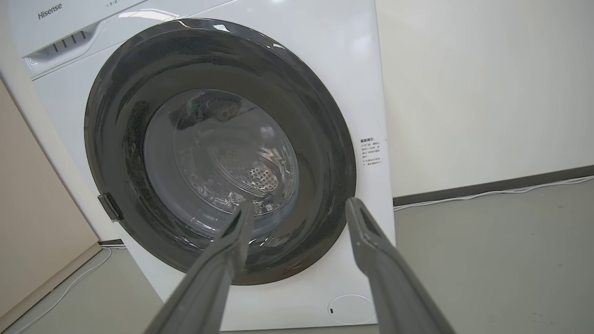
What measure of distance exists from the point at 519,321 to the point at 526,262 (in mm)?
207

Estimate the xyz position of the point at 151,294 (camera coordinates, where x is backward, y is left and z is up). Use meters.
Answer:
(-0.859, 0.557, -0.422)

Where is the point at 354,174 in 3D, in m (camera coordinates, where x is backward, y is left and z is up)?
(-0.383, -0.095, 0.017)

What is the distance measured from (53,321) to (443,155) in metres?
1.687

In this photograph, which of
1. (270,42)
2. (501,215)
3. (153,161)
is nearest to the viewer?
(270,42)

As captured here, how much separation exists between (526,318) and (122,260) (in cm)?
155.9

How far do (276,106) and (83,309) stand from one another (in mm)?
1145

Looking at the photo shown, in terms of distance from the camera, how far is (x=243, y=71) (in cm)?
34.4

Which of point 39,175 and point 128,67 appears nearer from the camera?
point 128,67

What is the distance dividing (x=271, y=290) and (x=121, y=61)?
1.731 ft

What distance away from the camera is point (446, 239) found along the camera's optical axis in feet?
2.558

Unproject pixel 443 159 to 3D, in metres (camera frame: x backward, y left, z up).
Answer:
(-0.920, -0.592, 0.102)

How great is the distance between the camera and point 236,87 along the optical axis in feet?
1.179

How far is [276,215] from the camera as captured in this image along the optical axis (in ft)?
1.547

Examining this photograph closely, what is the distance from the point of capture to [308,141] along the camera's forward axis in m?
0.381

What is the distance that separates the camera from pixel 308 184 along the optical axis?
42.1 centimetres

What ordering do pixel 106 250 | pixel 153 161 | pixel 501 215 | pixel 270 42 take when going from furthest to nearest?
pixel 106 250
pixel 501 215
pixel 153 161
pixel 270 42

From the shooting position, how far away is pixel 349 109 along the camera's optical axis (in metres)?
0.362

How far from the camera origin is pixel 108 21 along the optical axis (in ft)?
1.155

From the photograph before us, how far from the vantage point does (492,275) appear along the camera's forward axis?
0.611 m

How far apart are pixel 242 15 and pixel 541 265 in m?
0.922

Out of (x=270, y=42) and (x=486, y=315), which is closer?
(x=270, y=42)

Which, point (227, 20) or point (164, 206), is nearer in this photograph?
point (227, 20)
